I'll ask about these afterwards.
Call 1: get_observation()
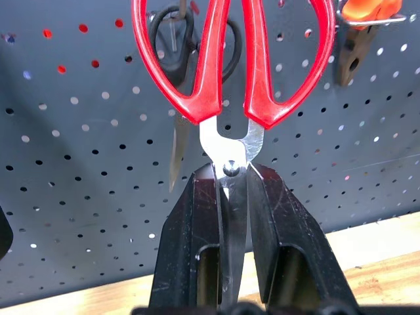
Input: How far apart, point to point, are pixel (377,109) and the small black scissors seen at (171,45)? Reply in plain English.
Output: Looks like 20.6 centimeters.
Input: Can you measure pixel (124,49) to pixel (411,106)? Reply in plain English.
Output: approx 27.5 centimeters
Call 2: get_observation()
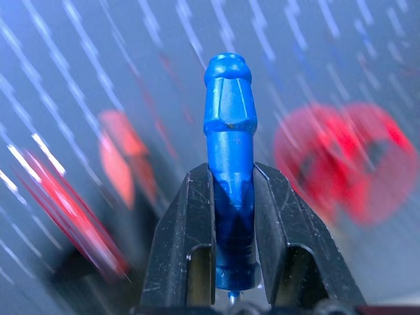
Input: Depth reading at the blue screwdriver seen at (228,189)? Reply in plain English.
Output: The blue screwdriver seen at (228,189) sits about 8.9 centimeters away.
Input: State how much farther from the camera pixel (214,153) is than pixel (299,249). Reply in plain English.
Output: I'd say 3.3 centimeters.
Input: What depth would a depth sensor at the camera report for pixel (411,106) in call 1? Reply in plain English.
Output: The depth is 25.7 centimeters.
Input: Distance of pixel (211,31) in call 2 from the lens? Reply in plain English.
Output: Around 19.6 centimeters.
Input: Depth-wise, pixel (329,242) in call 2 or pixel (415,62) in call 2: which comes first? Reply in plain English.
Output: pixel (329,242) in call 2
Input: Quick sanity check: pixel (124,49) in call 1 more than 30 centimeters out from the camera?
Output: No.
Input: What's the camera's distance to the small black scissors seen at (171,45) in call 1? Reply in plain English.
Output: Its depth is about 18.7 centimeters.
